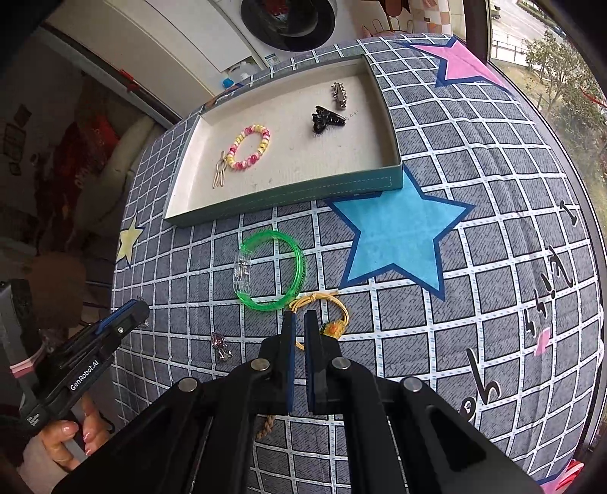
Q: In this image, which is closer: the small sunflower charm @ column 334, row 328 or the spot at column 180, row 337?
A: The small sunflower charm @ column 334, row 328
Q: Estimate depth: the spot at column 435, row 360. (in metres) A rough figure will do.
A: 0.14 m
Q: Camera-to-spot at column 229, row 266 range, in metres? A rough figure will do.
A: 0.25 m
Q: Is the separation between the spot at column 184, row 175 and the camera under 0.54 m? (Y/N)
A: Y
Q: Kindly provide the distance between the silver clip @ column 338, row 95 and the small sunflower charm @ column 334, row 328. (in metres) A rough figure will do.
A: 0.26 m
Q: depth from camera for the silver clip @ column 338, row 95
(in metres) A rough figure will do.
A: 0.23 m
